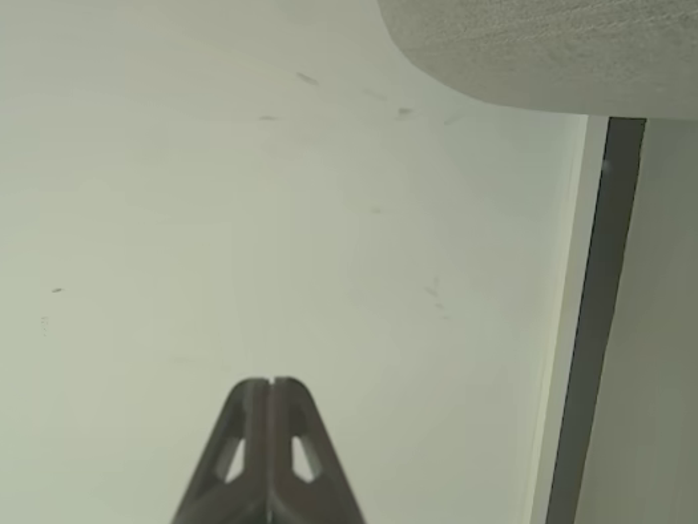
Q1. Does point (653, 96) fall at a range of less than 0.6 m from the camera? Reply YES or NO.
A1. YES

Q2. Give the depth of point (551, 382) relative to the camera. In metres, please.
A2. 0.729

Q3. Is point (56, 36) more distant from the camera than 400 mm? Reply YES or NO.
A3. YES

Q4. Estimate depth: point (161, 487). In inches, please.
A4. 26.7

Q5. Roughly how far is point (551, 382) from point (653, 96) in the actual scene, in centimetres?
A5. 49.3

